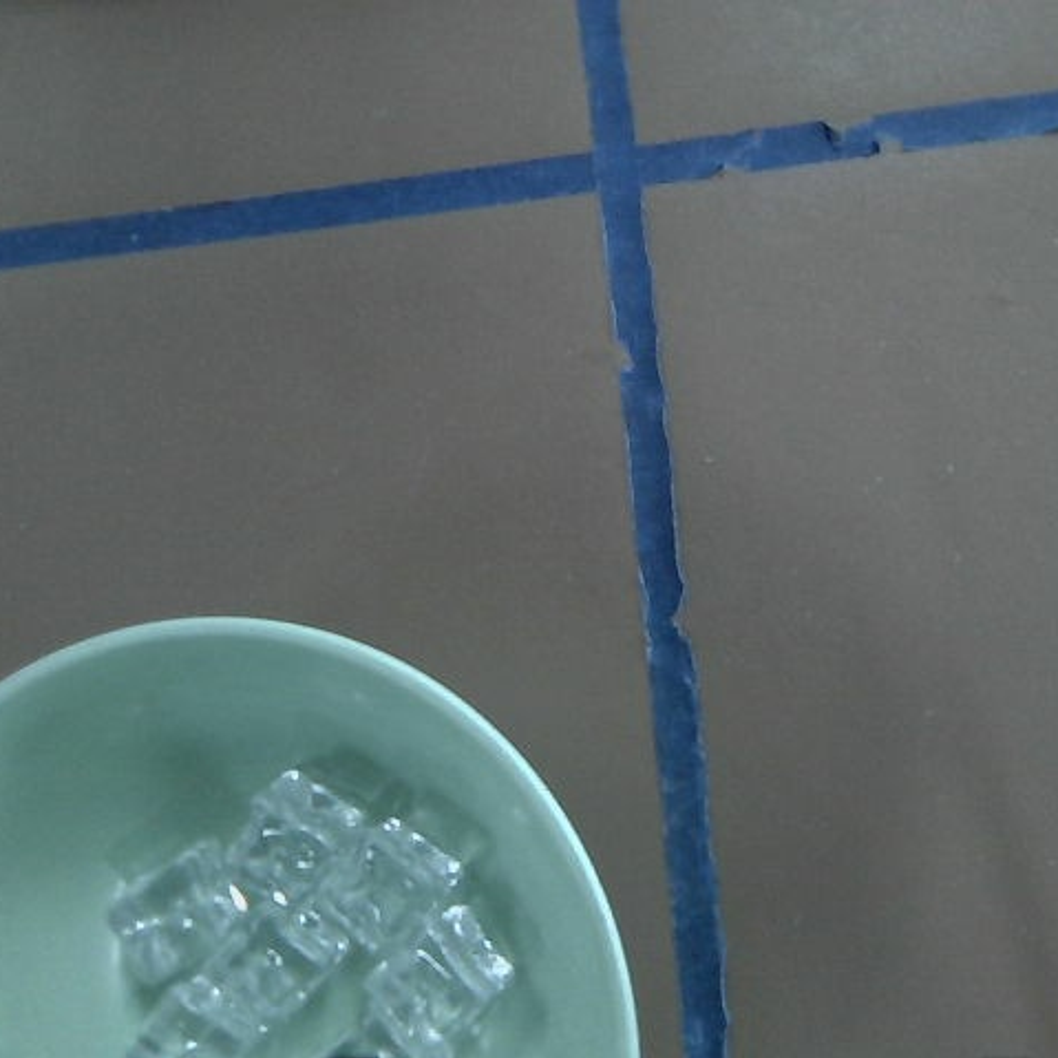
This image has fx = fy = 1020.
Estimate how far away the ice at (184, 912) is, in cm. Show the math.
Physical size ≈ 2.4 cm
Endpoints: (122, 947), (229, 888)
Size in the image = √((229 - 122)² + (947 - 888)²) = 122 px
Depth = focal length · physical size / size in the image = 1020 · 2.4 / 122 = 20.1 cm
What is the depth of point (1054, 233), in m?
0.223
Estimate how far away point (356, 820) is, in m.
0.208
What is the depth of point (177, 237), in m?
0.240
